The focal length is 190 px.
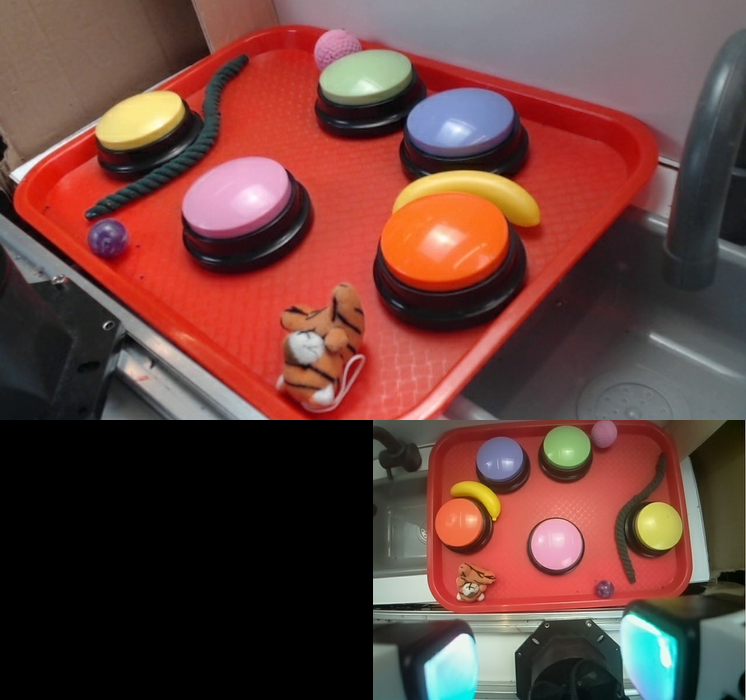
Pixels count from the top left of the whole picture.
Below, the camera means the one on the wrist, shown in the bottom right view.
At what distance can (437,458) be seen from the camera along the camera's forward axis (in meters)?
0.309

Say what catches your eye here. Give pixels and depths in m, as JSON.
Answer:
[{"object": "lavender button", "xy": [501, 459], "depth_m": 0.281}]

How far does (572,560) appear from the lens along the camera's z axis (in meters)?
0.272

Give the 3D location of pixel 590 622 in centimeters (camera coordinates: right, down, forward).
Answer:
(5.9, 8.7, 27.7)

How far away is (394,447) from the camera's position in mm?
285

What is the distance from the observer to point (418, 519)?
315 mm

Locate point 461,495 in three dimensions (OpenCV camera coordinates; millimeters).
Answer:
(-137, -105, 292)

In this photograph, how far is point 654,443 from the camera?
1.044 feet

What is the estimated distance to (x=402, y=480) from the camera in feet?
1.052

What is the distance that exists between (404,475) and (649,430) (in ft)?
1.439

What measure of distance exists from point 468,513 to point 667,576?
321 millimetres

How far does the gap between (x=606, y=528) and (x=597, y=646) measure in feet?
0.587

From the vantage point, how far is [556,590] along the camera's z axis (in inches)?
11.87

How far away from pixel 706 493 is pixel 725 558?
114 millimetres

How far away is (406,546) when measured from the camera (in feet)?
1.022
